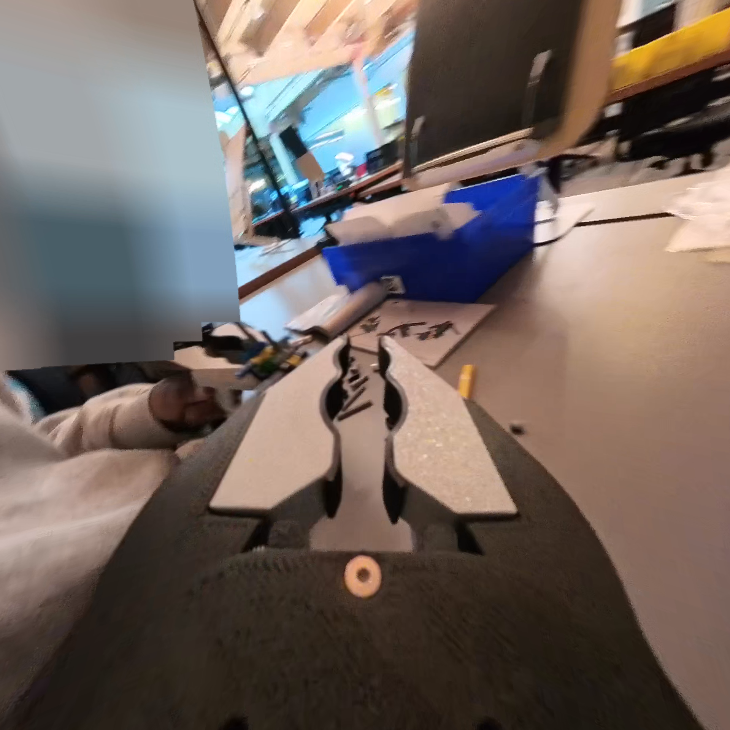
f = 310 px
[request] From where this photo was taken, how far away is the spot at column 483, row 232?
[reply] 368 millimetres
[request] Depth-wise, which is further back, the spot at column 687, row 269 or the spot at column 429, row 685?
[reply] the spot at column 687, row 269
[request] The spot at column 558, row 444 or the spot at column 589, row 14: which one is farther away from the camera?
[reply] the spot at column 589, row 14
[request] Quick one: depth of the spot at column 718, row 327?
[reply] 234 millimetres
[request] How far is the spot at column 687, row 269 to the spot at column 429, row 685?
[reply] 428 millimetres
